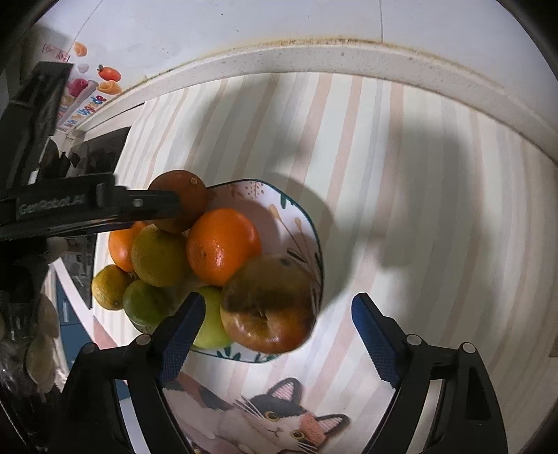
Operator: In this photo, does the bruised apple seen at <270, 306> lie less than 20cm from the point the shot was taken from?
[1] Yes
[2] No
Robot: [1]
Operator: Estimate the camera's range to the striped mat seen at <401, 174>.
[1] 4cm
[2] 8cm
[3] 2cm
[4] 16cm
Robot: [4]
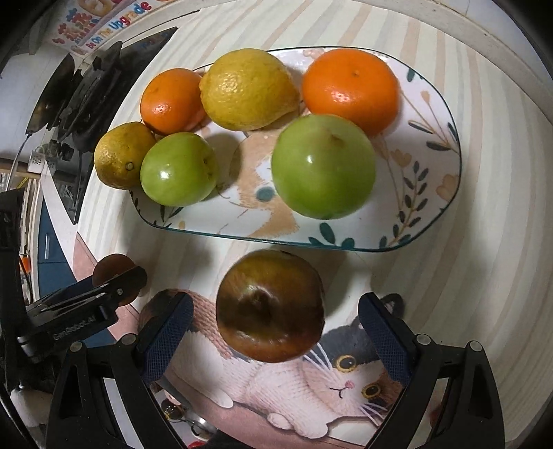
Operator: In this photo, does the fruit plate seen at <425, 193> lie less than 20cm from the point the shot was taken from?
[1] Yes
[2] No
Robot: [1]
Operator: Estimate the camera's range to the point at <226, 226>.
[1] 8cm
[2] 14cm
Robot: [2]
